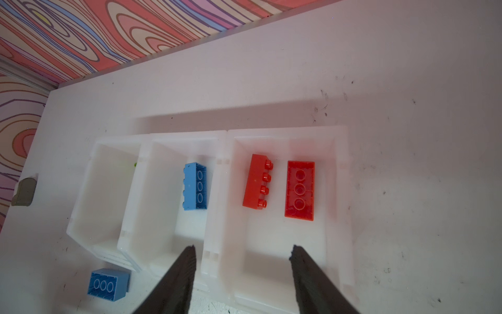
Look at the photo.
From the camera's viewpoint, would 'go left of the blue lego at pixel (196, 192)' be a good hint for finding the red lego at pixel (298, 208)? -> No
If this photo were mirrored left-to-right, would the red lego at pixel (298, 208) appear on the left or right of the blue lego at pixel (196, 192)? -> Left
